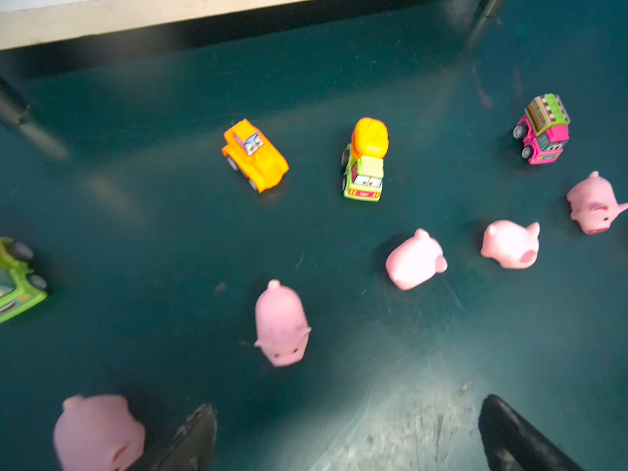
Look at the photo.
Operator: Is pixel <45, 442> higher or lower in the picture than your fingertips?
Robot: Lower
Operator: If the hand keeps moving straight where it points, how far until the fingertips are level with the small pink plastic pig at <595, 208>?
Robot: 161 millimeters
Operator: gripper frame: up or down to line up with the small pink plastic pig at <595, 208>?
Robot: Up
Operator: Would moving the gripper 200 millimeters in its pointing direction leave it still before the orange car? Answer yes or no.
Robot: No
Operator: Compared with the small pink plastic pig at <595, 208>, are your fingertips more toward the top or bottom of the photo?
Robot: Bottom
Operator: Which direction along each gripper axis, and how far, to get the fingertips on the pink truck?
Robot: 178 millimeters to the right, 79 millimeters up, 198 millimeters forward
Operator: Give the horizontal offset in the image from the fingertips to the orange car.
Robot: 62 millimeters to the left
